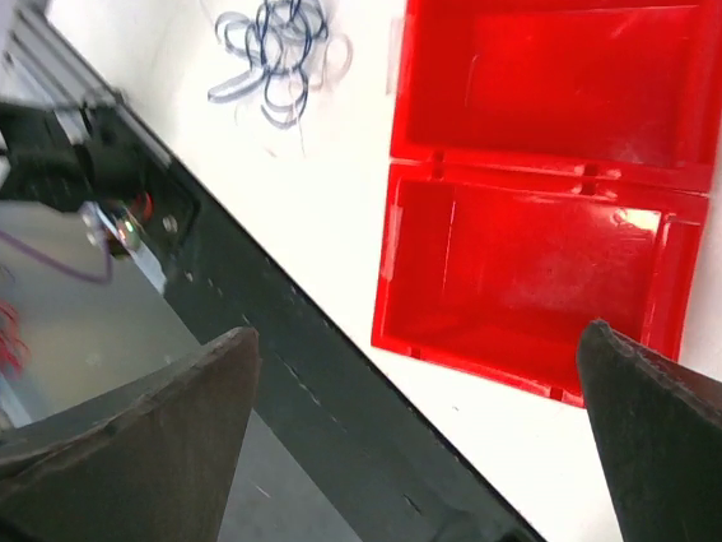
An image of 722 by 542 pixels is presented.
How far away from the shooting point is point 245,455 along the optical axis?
1.838 ft

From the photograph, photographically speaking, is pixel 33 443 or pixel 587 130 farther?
pixel 587 130

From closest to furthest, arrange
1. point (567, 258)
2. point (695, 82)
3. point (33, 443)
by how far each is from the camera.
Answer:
point (33, 443) < point (695, 82) < point (567, 258)

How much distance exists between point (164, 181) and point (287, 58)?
0.634 feet

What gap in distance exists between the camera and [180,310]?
0.597 meters

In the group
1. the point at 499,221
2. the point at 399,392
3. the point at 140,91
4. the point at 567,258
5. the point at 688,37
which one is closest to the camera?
the point at 688,37

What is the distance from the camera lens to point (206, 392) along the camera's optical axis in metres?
0.118

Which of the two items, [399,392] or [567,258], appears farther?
[399,392]

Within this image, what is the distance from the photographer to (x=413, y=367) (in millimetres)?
435

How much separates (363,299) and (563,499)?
21.4 centimetres

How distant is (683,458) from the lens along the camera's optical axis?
0.279 feet

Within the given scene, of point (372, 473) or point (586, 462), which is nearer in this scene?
point (586, 462)

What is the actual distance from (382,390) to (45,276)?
52.3 centimetres

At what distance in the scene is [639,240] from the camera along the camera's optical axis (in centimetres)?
32.8

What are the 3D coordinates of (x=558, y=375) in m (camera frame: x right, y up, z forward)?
(0.114, -0.061, 0.308)

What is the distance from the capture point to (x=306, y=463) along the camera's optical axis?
51.2cm

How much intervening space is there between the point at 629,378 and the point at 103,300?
0.672m

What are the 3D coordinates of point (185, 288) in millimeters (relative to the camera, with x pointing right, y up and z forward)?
(-179, -18, 590)

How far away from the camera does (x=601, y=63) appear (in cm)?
33.2

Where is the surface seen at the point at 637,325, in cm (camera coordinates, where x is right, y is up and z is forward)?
(17.2, -3.4, 32.5)

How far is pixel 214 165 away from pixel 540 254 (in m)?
0.332

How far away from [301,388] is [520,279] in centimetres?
23.3

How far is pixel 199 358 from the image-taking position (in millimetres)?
120
